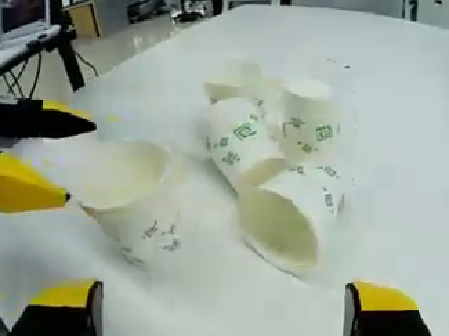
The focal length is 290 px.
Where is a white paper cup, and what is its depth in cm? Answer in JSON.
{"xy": [245, 155], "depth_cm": 24.8}
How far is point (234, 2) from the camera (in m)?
1.940
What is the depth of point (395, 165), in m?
0.283
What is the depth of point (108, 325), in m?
0.181
